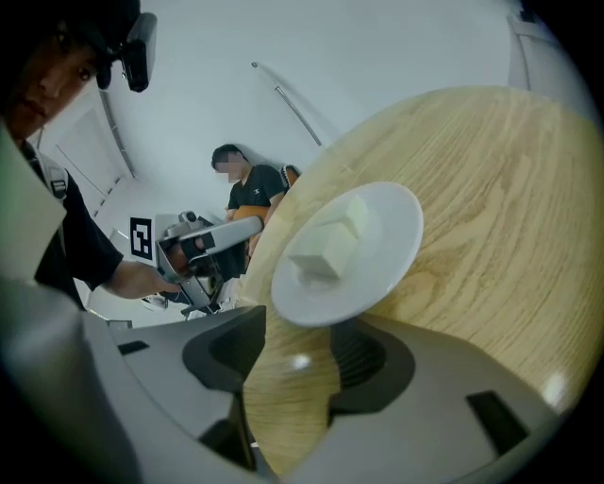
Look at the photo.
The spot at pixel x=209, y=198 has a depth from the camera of one hundred forty-three centimetres.
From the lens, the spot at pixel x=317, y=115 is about fifty-seven centimetres away.
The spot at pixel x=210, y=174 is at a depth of one hundred seventeen centimetres.
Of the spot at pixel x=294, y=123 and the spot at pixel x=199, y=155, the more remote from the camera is the spot at pixel x=199, y=155.
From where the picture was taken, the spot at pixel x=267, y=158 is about ninety centimetres away.
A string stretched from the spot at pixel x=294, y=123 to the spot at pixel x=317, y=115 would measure thirteen centimetres.
